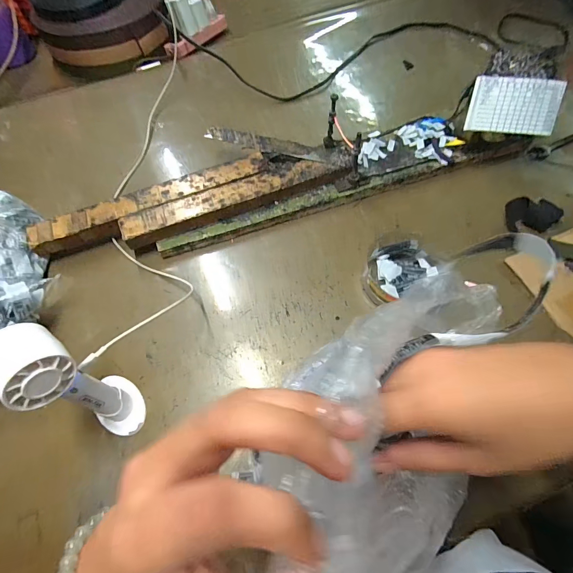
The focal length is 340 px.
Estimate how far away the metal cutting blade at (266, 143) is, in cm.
48.5
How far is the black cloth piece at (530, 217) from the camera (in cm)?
44.1
